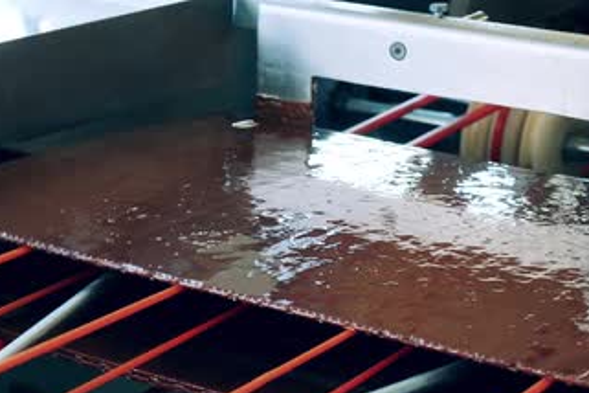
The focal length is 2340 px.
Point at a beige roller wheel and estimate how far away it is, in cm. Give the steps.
Pixel: (549, 142)
Opposite edges: (529, 168), (567, 118)
Size in pixels = √((567 − 529)² + (168 − 118)²) = 63 px
Physical size ≈ 6.5 cm
Depth = focal length × physical size ÷ size in pixels = 2340 × 6.5 ÷ 63 = 241.4 cm
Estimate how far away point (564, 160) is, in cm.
245.4
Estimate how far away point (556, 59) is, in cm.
185.0
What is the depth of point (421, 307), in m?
1.55
